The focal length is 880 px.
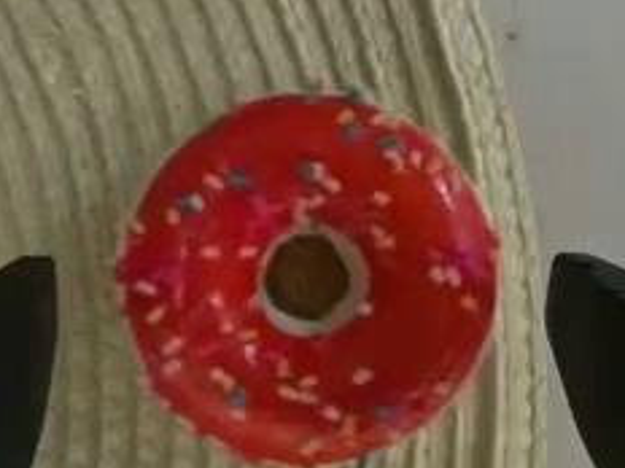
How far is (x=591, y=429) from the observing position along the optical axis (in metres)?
0.109

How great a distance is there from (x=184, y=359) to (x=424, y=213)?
0.034m

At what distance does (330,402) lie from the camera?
110mm

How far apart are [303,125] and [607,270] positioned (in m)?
0.040

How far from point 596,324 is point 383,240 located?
0.027 metres

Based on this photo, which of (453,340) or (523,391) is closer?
(453,340)

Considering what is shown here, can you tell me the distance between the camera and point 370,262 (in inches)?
4.45

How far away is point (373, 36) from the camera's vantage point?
0.128m

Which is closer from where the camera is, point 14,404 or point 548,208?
point 14,404

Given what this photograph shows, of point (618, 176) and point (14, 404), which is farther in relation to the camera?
point (618, 176)

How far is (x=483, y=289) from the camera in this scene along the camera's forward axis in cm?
11.3

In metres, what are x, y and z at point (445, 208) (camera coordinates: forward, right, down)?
(0.111, 0.016, -0.003)

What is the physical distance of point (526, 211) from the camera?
13.2cm

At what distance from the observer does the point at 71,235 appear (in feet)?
0.410

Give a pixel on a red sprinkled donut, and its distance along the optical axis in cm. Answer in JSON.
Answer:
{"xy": [308, 278], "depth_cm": 11.6}

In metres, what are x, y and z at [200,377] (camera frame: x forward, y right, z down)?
(0.109, -0.014, 0.017)

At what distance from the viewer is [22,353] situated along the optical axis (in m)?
0.090
